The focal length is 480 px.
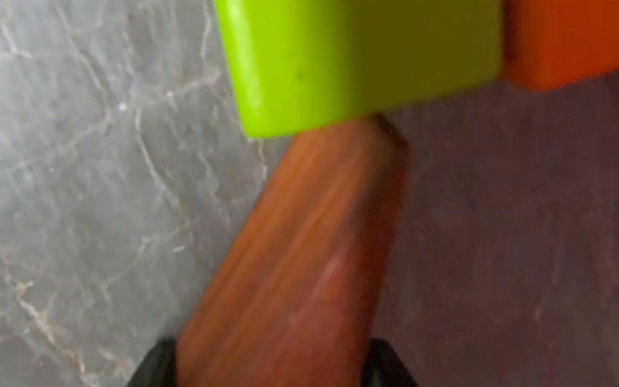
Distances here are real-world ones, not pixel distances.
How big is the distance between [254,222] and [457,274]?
48mm

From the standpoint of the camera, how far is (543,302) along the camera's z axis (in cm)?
11.8

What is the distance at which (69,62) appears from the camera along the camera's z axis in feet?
0.226

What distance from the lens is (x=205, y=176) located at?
0.084m

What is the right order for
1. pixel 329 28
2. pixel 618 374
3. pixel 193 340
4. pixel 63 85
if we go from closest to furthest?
pixel 329 28 → pixel 63 85 → pixel 193 340 → pixel 618 374

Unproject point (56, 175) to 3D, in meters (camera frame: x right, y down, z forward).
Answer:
(-0.042, -0.003, 0.077)

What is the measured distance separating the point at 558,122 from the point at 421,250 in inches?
1.37

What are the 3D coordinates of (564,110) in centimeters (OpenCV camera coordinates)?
(4.8, -1.5, 9.5)

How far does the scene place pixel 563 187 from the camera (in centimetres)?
10.4

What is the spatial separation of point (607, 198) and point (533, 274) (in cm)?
2.1

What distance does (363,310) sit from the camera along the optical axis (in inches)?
2.65

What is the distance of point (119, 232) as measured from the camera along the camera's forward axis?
0.085m

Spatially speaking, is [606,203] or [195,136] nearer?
[195,136]

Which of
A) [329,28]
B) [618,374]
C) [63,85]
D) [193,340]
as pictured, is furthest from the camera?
[618,374]

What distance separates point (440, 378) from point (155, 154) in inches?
3.26

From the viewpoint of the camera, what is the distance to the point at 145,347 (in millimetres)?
98

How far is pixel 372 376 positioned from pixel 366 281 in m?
0.041

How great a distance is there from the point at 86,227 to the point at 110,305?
1.7 centimetres

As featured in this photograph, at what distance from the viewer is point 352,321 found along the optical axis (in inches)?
2.65

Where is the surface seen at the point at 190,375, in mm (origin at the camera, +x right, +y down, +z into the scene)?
(-21, 28, 86)

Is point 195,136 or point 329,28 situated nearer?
point 329,28

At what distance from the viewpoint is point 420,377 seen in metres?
0.121

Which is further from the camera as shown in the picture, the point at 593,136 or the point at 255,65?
the point at 593,136
